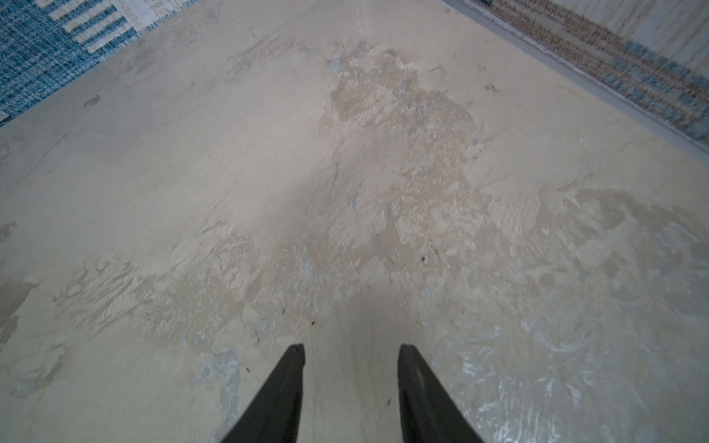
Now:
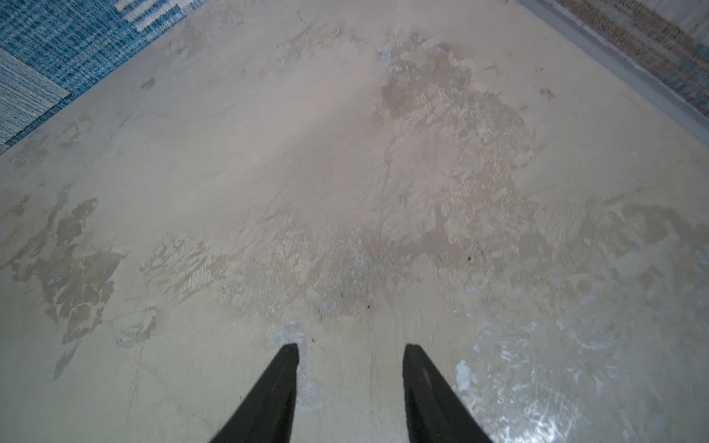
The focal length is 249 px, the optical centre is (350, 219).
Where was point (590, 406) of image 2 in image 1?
[569, 423]
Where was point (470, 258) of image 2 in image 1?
[424, 258]
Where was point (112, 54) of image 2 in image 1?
[60, 75]
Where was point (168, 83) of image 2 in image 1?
[114, 99]
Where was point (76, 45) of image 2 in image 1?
[18, 66]
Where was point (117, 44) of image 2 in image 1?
[66, 65]
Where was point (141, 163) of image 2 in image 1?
[73, 180]
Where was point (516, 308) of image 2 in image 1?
[476, 311]
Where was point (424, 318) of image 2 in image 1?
[375, 331]
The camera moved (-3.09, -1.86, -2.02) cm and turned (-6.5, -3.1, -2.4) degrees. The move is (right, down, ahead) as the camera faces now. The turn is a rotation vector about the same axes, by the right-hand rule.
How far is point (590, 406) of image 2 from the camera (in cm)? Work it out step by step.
Same point in image 1: (569, 423)
Lens distortion: small, but non-square pixels can throw off triangulation
Depth ≈ 14.3 cm
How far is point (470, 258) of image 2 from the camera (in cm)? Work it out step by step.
Same point in image 1: (424, 258)
Lens distortion: small
Without the rotation = (424, 258) rotated by (6.5, 3.1, 2.4) degrees = (437, 233)
Disparity in x = 437 − 470 = -33 px
Pixels from centre = 437 − 350 = 87 px
Depth = (focal length × move right − pixels from centre × move ahead) ÷ disparity = (249 × (-3.09) − 87 × (-2.02)) ÷ (-33) = (-769.41 − (-175.74)) ÷ (-33) = -593.67 ÷ (-33) = 18.0 cm
